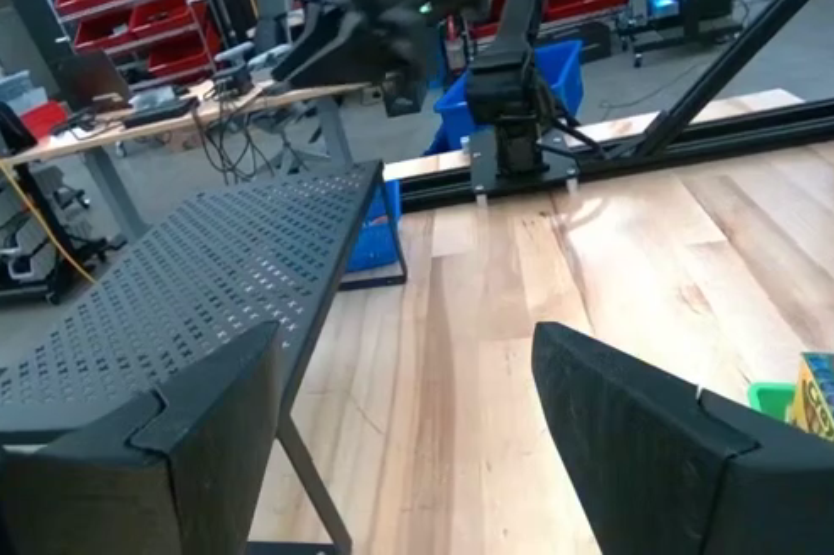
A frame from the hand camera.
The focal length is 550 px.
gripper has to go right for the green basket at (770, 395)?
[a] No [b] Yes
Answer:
[b]
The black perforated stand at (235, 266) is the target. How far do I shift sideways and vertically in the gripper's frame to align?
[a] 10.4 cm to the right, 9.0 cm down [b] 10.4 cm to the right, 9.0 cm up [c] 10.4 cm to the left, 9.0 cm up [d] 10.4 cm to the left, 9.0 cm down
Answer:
[d]
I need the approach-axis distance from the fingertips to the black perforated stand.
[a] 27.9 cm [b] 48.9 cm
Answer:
[a]
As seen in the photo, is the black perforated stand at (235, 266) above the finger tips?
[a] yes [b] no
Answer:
[a]
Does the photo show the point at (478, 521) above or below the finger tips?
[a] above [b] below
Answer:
[b]
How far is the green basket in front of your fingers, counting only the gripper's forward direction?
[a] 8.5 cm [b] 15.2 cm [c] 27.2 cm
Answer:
[b]
